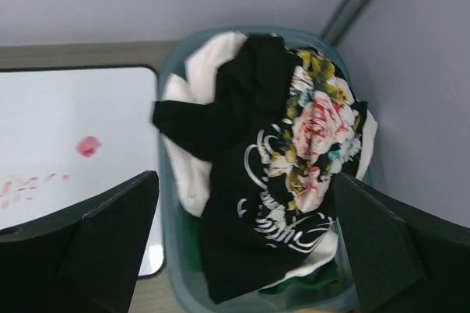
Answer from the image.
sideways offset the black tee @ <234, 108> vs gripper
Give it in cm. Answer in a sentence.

The lateral shift required before the jaws line up with the black tee @ <234, 108> is 1.7 cm left.

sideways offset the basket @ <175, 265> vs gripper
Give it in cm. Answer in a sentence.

The lateral shift required before the jaws line up with the basket @ <175, 265> is 8.2 cm left.

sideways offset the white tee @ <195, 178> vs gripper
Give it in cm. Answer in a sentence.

The lateral shift required before the jaws line up with the white tee @ <195, 178> is 6.7 cm left.

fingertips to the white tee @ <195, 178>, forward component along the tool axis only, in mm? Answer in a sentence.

Looking down the gripper's axis, the fingertips are behind the white tee @ <195, 178> by 125 mm.

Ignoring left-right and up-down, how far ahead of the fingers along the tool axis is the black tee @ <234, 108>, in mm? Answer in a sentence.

In the gripper's forward direction, the gap from the tips to the black tee @ <234, 108> measures 169 mm.

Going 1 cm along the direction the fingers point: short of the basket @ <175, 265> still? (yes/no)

yes

